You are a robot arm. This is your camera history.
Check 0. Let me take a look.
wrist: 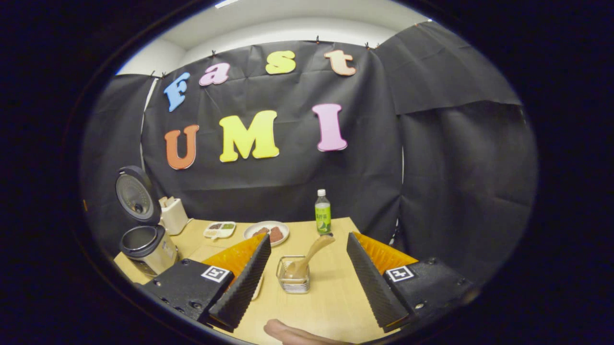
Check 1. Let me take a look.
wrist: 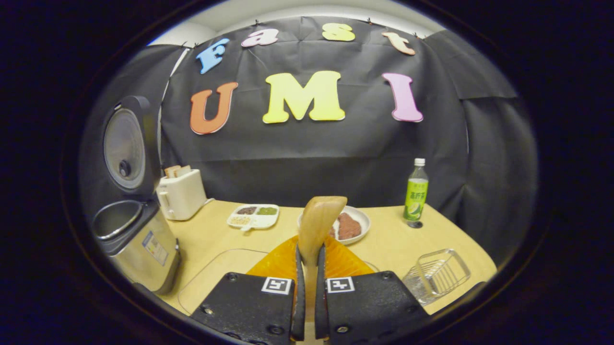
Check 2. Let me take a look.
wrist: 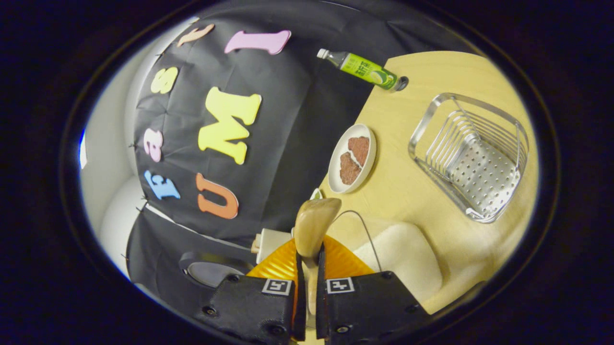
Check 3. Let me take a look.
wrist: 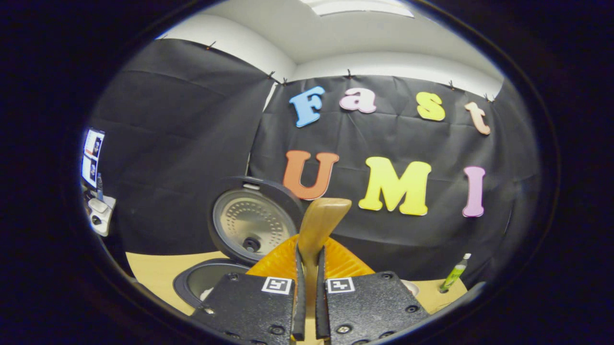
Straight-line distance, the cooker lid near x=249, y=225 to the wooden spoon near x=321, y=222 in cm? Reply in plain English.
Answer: They're about 22.6 centimeters apart.
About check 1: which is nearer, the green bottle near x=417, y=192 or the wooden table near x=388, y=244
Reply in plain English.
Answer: The wooden table sits closer.
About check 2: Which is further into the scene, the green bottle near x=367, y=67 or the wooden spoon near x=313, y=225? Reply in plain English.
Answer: The green bottle is further.
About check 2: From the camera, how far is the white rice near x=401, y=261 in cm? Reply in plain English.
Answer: Depth: 14.5 centimeters.
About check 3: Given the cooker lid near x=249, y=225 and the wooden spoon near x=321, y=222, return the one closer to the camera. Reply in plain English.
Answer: The wooden spoon is closer to the camera.
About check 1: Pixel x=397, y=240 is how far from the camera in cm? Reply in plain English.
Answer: Approximately 30.8 centimeters.
